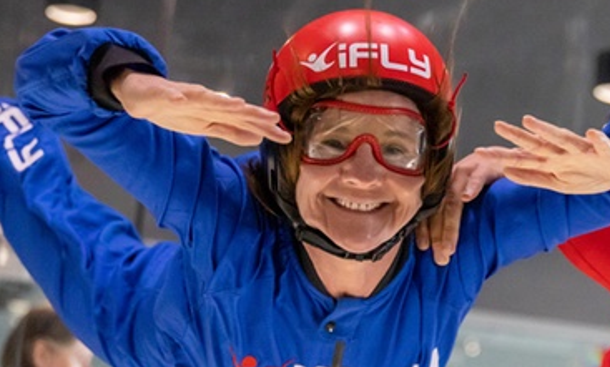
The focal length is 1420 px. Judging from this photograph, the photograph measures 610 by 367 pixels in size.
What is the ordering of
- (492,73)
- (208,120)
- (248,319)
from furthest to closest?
1. (492,73)
2. (248,319)
3. (208,120)

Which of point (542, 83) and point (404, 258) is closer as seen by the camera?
point (404, 258)

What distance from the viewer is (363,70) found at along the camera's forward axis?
6.11ft

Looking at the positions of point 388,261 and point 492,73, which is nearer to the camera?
point 388,261

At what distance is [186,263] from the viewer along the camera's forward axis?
205cm

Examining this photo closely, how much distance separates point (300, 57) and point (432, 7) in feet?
6.68

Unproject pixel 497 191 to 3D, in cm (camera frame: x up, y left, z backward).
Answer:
(-1, -27, -197)

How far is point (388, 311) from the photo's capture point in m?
1.97

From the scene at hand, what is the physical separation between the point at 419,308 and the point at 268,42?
1861mm

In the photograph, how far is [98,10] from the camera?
12.3 ft

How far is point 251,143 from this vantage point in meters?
1.76

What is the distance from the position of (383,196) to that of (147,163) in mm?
311

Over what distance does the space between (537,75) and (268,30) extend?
76 cm

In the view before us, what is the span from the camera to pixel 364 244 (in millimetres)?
1857

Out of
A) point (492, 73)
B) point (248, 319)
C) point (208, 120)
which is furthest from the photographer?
point (492, 73)

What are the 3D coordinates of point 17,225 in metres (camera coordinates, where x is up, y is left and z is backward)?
(-0.07, 0.49, -2.44)

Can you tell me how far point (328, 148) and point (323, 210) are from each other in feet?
0.27

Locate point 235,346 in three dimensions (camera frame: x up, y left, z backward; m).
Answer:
(-0.23, 0.10, -1.97)

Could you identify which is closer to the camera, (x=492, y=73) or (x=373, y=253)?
(x=373, y=253)

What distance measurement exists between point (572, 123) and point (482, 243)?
6.74 ft

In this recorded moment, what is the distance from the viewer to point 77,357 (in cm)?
363

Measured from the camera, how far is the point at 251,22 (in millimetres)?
3791

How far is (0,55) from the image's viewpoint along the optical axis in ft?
12.2
